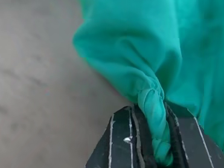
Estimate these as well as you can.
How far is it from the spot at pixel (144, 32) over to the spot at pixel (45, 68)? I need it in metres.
Roughly 0.045 metres.
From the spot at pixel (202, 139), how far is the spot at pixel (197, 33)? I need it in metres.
Roughly 0.053 metres.
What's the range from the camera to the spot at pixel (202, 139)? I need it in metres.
Roughly 0.066 metres.
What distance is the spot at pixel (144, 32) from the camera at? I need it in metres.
Roughly 0.088 metres.
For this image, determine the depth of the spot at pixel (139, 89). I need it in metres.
Roughly 0.084 metres.
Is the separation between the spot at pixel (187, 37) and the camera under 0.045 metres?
No.
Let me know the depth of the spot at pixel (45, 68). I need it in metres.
Roughly 0.104 metres.
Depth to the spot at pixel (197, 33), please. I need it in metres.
Roughly 0.100 metres.
